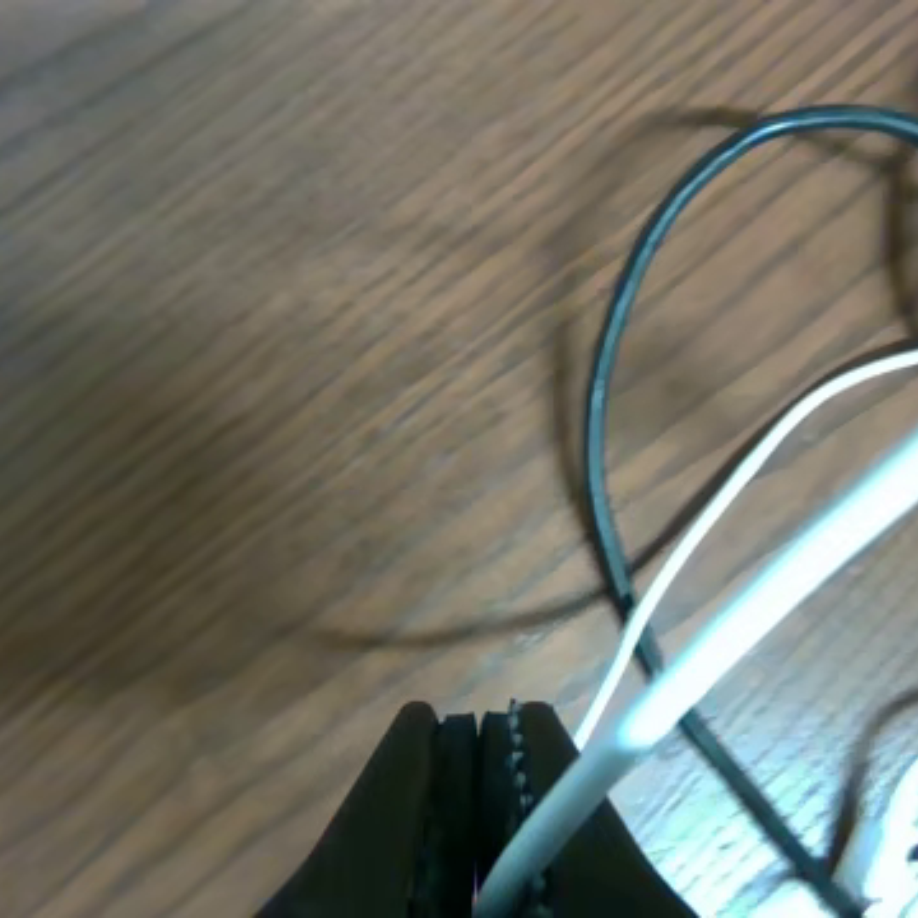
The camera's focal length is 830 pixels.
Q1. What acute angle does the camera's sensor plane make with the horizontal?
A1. Around 9 degrees

